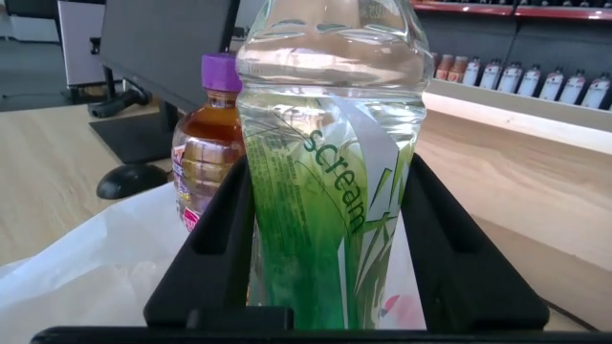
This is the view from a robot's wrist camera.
What's the depth to pixel x=553, y=162?
38.3 centimetres

Distance of pixel x=433, y=197 from the lens?
9.4 centimetres

How far from the camera would you say pixel x=40, y=160 is?
51.1 centimetres

what is distance of pixel x=96, y=315 to the camera
22.1 centimetres

